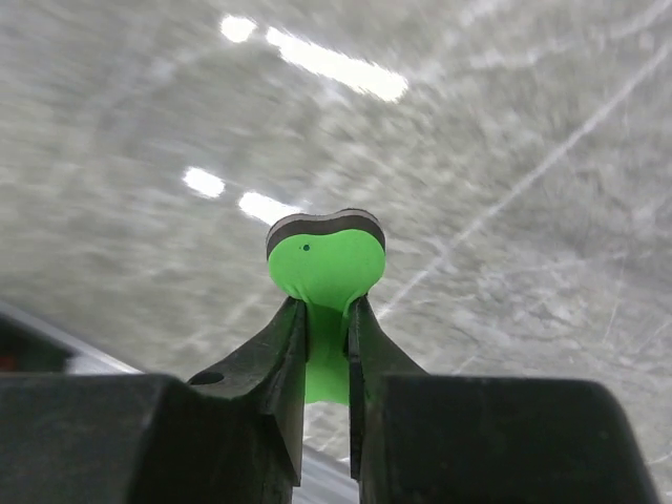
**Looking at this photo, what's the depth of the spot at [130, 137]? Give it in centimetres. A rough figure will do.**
34 cm.

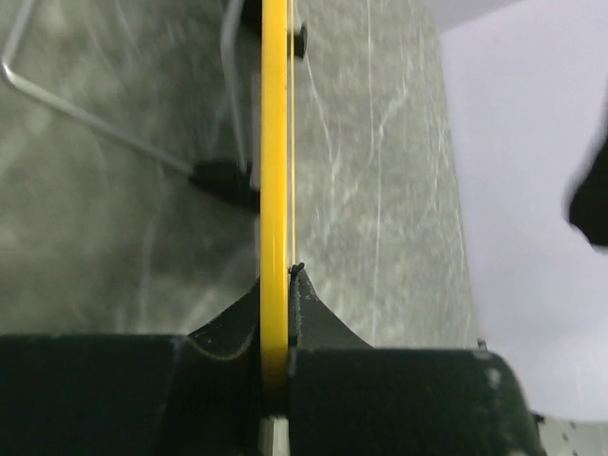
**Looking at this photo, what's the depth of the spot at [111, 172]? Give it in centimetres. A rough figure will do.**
20 cm.

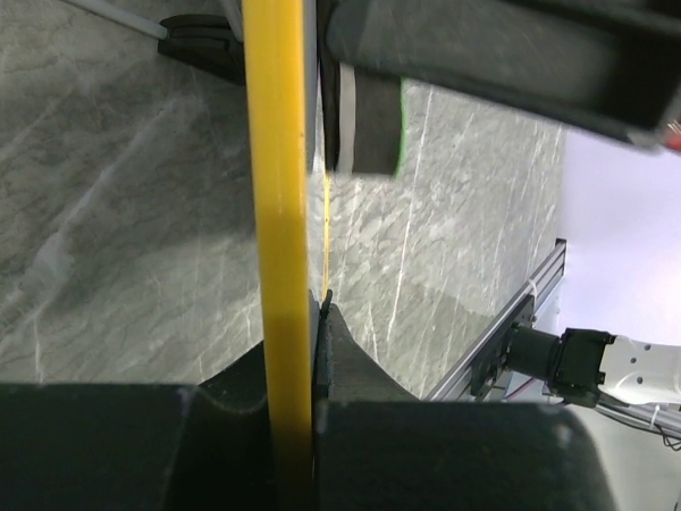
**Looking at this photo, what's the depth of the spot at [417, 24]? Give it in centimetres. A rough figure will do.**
10 cm.

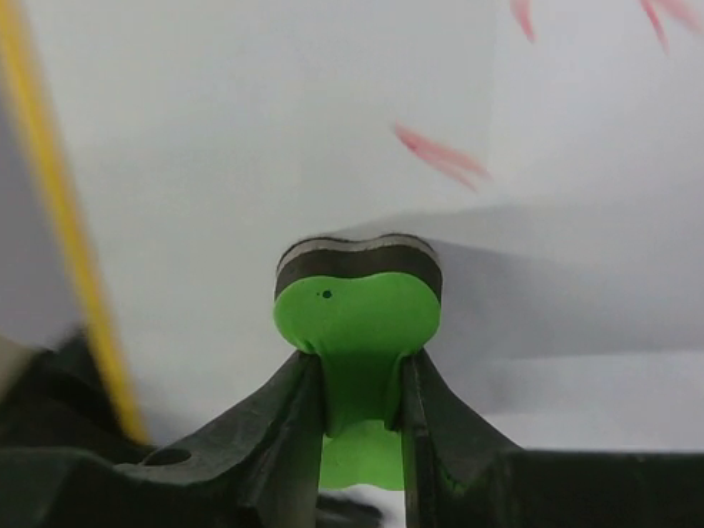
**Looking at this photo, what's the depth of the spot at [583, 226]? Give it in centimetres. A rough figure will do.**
13 cm.

